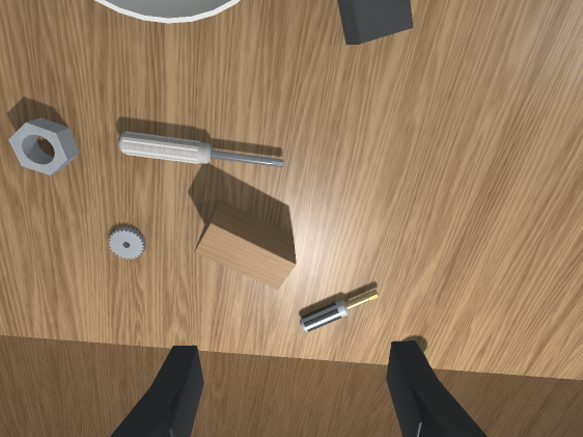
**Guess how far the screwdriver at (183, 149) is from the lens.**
about 289 mm

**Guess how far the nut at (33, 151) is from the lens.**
about 293 mm

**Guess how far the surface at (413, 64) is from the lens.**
about 283 mm

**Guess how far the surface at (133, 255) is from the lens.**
about 346 mm

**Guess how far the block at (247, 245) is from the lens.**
about 295 mm

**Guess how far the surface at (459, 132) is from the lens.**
about 310 mm

